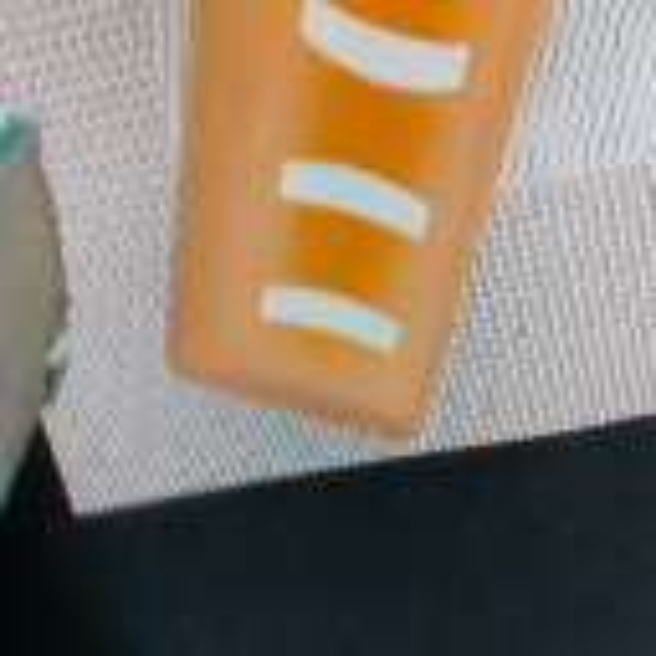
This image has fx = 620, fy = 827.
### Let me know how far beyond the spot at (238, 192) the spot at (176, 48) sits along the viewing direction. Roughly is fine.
2cm

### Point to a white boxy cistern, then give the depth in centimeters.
not found

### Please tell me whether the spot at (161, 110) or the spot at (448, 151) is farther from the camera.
the spot at (161, 110)

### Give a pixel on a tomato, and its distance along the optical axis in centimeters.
not found

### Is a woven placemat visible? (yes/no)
yes

